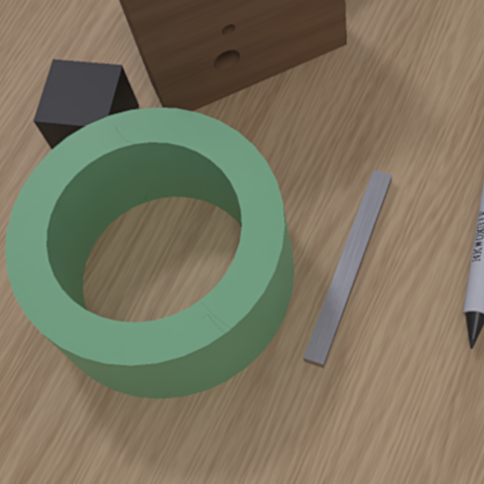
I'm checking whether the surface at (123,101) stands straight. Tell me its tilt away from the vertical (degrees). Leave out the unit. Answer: 0
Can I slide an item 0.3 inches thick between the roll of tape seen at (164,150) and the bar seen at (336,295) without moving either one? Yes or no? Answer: yes
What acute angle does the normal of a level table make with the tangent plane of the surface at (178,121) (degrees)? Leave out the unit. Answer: 90
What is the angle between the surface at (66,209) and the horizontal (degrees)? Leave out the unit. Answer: 90
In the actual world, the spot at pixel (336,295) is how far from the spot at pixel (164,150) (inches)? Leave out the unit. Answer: 3.6
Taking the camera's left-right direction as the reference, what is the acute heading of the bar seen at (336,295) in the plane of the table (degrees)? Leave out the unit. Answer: 68
